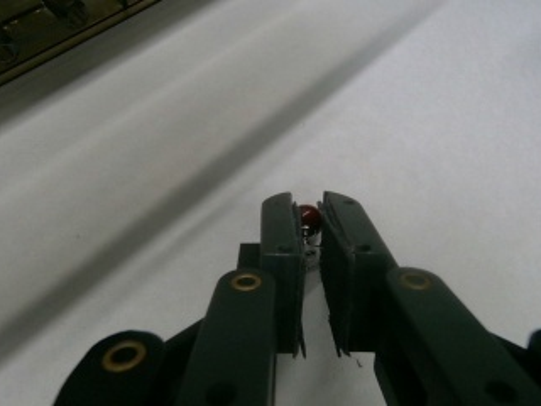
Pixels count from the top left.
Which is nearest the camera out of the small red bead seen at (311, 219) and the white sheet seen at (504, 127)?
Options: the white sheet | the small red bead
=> the small red bead
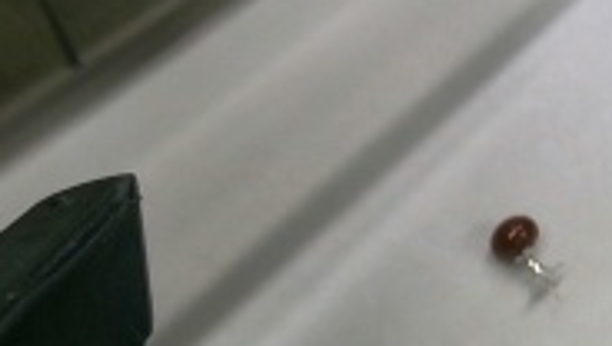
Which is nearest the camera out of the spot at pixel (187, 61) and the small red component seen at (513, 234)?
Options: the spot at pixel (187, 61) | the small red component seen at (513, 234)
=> the small red component seen at (513, 234)
